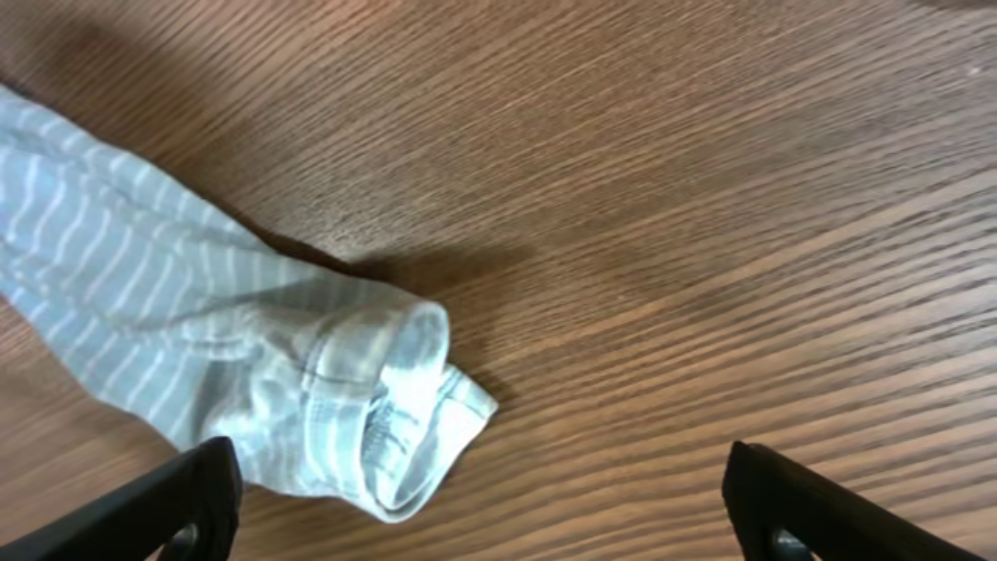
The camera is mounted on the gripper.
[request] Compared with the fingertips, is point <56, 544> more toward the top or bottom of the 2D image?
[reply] Point <56, 544> is closer to the bottom edge than the fingertips.
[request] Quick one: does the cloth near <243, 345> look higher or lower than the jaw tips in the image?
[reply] In the image, the cloth near <243, 345> appears higher than the jaw tips.
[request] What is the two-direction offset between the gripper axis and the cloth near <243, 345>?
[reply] The gripper should go 9.6 cm left and 3.2 cm down.
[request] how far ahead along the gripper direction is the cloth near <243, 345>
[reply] 9.2 cm or so.
